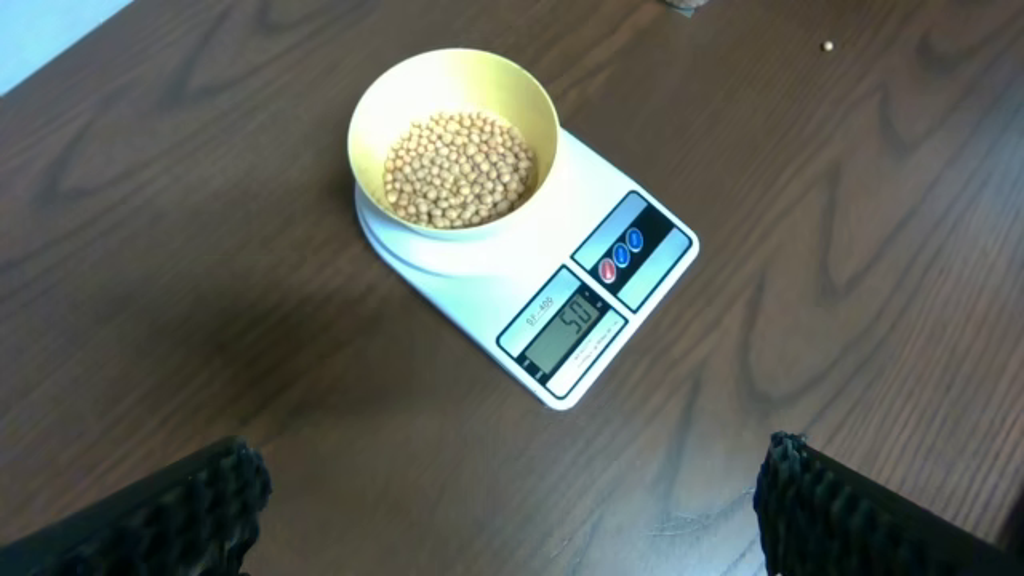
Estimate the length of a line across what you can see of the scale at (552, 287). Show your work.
Actual size ≈ 15.0 cm
Opposite edges: (448, 318), (590, 150)
Size in pixels = √((590 - 448)² + (318 - 150)²) = 220 px
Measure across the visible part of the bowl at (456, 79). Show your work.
Actual size ≈ 11.9 cm
Opposite edges: (349, 128), (555, 158)
Size in pixels = √((555 - 349)² + (158 - 128)²) = 208 px
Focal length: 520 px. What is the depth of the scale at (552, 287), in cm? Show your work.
Depth = focal length · actual size / size in pixels = 520 · 15.0 / 220 = 35.5 cm
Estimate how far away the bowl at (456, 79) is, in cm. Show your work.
Depth = focal length · actual size / size in pixels = 520 · 11.9 / 208 = 29.8 cm
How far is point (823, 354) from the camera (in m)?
0.337
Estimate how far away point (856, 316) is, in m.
0.346
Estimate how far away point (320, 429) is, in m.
0.316
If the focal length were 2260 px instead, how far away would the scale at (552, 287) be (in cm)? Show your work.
Depth = focal length · actual size / size in pixels = 2260 · 15.0 / 220 = 154.1 cm
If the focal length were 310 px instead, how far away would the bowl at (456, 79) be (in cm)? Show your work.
Depth = focal length · actual size / size in pixels = 310 · 11.9 / 208 = 17.7 cm
